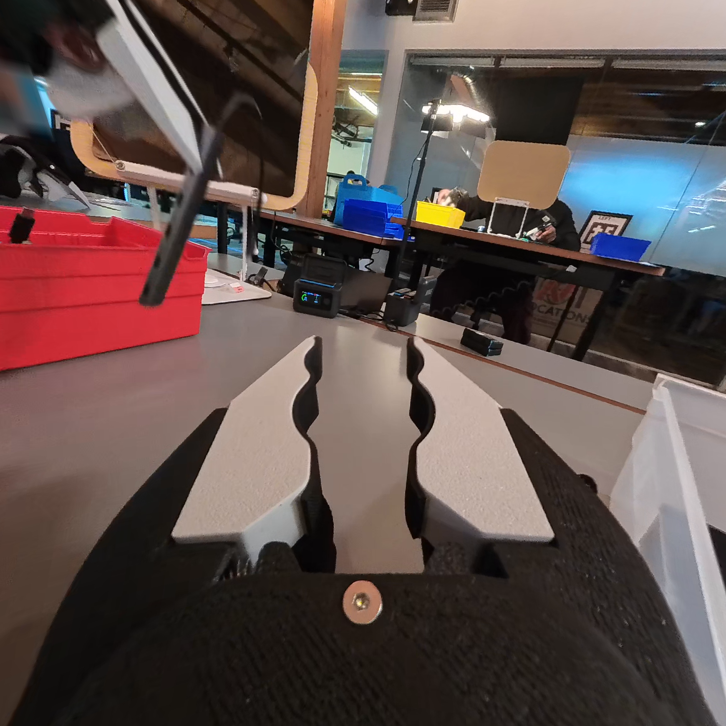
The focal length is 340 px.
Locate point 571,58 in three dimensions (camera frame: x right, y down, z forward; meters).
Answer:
(1.815, -2.638, 2.959)

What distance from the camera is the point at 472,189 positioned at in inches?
140.83

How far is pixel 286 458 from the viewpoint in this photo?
78 millimetres

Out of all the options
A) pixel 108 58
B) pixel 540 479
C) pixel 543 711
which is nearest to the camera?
pixel 543 711

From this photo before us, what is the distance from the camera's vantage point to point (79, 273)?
11.09 inches

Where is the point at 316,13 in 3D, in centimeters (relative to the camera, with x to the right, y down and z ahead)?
(-33.4, -253.5, 250.2)

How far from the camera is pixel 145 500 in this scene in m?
0.069

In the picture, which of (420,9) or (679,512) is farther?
(420,9)

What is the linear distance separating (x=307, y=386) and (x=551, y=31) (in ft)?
14.091

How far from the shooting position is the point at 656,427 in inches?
7.45

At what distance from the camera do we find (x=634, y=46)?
2701 millimetres

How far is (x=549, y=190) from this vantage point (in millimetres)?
1440

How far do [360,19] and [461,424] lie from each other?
495.0 cm

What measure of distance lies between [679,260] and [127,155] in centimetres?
404.8

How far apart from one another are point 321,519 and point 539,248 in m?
1.640

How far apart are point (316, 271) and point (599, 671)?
0.593 meters

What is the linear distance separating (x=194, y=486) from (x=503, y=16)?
444.7 centimetres

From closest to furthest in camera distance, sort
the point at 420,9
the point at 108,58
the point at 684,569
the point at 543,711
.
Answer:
the point at 543,711, the point at 684,569, the point at 108,58, the point at 420,9

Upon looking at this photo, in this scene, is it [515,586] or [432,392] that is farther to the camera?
[432,392]

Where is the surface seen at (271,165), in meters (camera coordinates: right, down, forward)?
(-0.146, -0.315, 0.544)

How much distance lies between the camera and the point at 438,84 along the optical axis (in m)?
3.592

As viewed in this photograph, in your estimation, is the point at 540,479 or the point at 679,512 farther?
the point at 679,512

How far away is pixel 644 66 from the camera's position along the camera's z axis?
2782 millimetres
